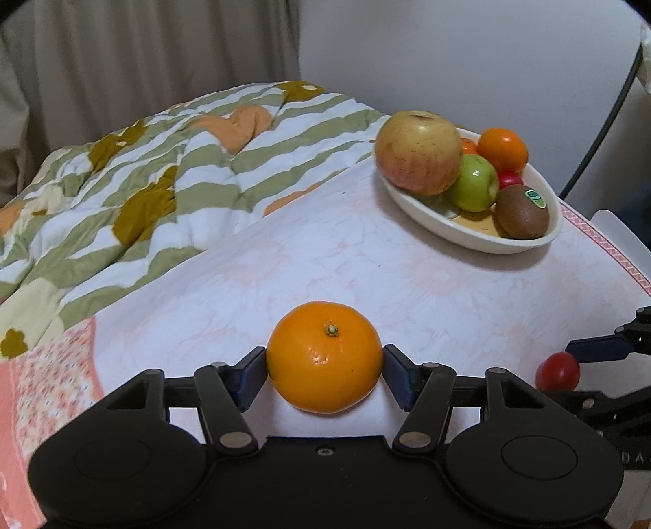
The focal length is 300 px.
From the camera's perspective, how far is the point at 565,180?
606mm

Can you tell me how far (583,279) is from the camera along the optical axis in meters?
0.223

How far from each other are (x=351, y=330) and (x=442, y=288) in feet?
0.351

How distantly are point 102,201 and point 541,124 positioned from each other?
1129 millimetres

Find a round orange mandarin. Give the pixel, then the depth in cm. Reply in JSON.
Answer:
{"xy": [324, 357], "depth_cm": 12.9}

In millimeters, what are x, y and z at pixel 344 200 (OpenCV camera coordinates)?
(17, -77, 272)

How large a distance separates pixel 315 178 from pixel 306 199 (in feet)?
0.965

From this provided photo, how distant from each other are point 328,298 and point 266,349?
7.1 centimetres

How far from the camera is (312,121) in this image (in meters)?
0.746

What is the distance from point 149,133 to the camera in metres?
0.741

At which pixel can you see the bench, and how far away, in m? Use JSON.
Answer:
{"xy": [407, 285], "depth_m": 0.214}

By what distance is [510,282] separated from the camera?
0.219 m

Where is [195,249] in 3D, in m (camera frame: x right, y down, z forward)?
(-0.200, -0.053, 0.436)

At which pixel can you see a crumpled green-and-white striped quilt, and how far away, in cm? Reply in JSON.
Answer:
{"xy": [143, 171], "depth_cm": 60.5}

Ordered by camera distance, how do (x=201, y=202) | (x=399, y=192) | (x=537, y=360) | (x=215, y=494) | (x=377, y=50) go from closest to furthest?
1. (x=215, y=494)
2. (x=537, y=360)
3. (x=399, y=192)
4. (x=201, y=202)
5. (x=377, y=50)

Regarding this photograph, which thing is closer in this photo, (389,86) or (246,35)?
(389,86)

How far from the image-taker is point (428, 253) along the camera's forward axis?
9.19 inches

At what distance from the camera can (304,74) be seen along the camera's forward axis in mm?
1117

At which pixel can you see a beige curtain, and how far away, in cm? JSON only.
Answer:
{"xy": [143, 53], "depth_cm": 73.7}

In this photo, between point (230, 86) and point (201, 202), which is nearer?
point (201, 202)

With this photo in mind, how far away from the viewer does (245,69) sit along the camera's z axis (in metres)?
1.107
